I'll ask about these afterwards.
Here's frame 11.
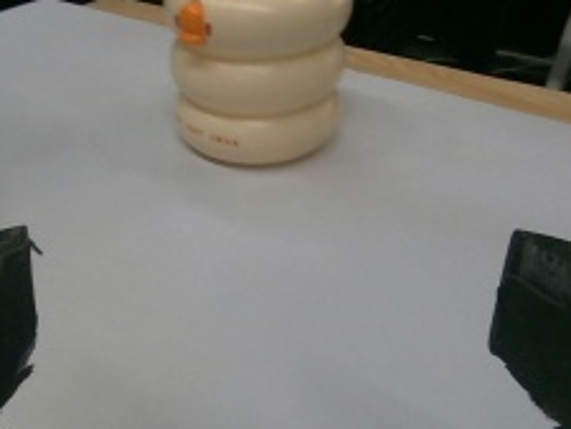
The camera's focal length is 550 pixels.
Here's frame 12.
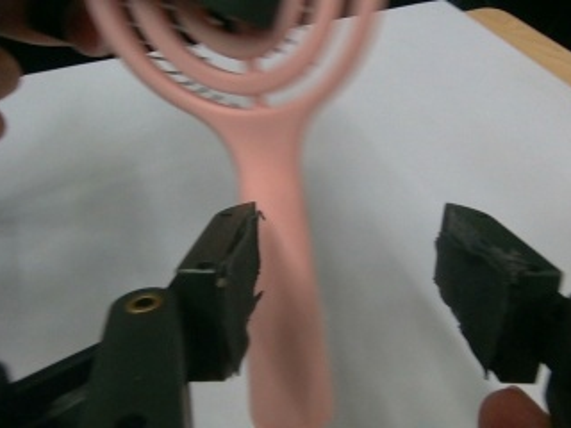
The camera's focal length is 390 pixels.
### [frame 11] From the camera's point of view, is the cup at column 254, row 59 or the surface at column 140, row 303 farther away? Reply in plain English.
The cup at column 254, row 59 lies farther out.

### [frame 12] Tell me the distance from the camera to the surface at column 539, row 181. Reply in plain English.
Approximately 27.1 cm.

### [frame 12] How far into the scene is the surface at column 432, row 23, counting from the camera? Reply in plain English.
Its depth is about 41.4 cm.

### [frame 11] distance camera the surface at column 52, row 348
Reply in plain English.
Maybe 21.2 cm.

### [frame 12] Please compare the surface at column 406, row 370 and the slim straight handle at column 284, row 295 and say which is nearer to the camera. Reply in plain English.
The slim straight handle at column 284, row 295 is nearer.

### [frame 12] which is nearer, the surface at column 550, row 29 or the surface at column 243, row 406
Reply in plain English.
The surface at column 243, row 406 is the nearer one.

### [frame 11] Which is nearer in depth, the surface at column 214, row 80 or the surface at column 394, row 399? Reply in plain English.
The surface at column 394, row 399, it seems.

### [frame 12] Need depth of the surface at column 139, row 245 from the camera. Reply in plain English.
Depth: 23.6 cm.

